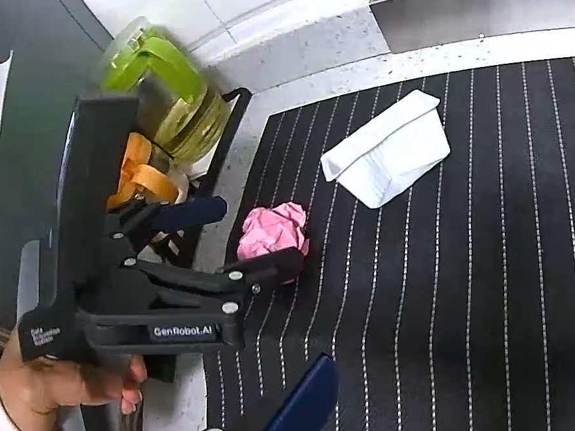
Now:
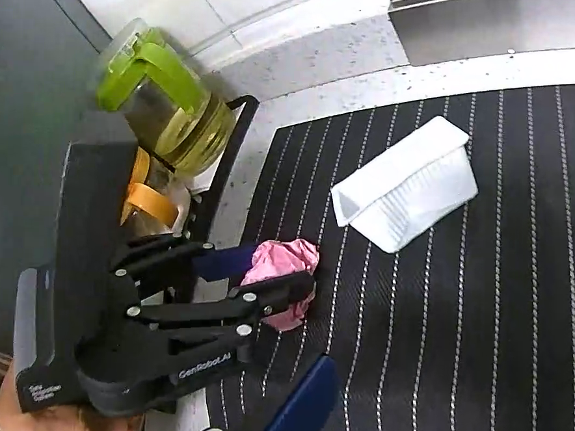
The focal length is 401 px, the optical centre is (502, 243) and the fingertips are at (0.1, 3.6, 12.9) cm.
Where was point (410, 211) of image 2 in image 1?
[390, 169]
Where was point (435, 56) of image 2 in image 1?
[413, 43]
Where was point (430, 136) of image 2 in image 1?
[408, 104]
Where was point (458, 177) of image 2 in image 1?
[432, 137]
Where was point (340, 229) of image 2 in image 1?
[329, 186]
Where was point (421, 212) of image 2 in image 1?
[402, 171]
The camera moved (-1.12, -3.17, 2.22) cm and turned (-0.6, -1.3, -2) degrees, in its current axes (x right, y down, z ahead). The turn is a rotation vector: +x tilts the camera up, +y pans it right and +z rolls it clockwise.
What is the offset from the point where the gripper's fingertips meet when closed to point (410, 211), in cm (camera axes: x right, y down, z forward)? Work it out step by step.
In image 1: (390, 169)
Lens distortion: small
Without the rotation = (390, 169) rotated by (0.6, 1.3, 2) degrees = (402, 161)
Shift in y = 161 − 211 = -50 px
Pixels from centre = 161 − 243 = -82 px
Depth = (focal length × move down − pixels from centre × move ahead) / shift = (401 × (-3.17) − (-82) × 2.22) / (-50) = (-1271.17 − (-182.04)) / (-50) = -1089.13 / (-50) = 21.8 cm
Right of the camera = (x − centre x) × depth / focal length = (410 − 502) × 21.8 / 401 = -5.0 cm
Down from the camera = (y − centre y) × depth / focal length = (211 − 243) × 21.8 / 401 = -1.7 cm
Offset = (right, down, depth) − fingertips = (-5.0, -1.7, 21.8) − (0.1, 3.6, 12.9) = (-5.1, -5.3, 8.9) cm
Between the fingers? no
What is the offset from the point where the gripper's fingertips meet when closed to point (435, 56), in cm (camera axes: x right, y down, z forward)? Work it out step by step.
In image 1: (413, 43)
Lens distortion: too large to triangulate
Depth ≈ 29.3 cm
Right of the camera ≈ -5.4 cm
Down from the camera ≈ -15.0 cm
Offset = (right, down, depth) − fingertips = (-5.4, -15.0, 29.3) − (0.1, 3.6, 12.9) = (-5.5, -18.6, 16.4) cm
Between the fingers? no
